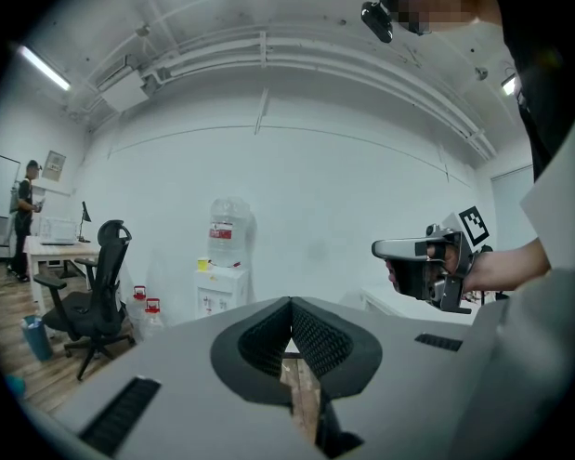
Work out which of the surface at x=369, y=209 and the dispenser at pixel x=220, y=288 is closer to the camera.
the dispenser at pixel x=220, y=288
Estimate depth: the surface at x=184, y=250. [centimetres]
Around 106.8 centimetres.
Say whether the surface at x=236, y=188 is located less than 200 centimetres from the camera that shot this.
yes
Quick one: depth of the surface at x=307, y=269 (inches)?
Looks like 42.7 inches.
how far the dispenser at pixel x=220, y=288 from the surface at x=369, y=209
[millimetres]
roughly 1305 millimetres
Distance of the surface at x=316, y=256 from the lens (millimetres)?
Looks like 1093 millimetres.
